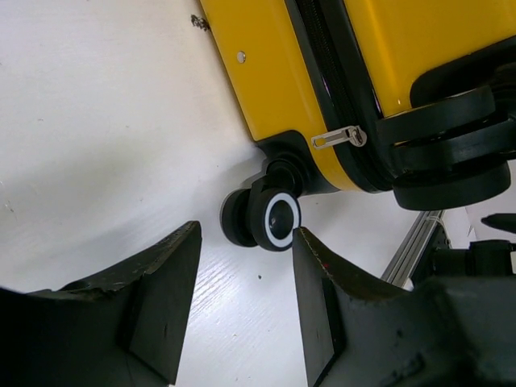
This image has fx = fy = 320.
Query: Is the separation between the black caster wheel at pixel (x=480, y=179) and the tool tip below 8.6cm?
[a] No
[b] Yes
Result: [a] No
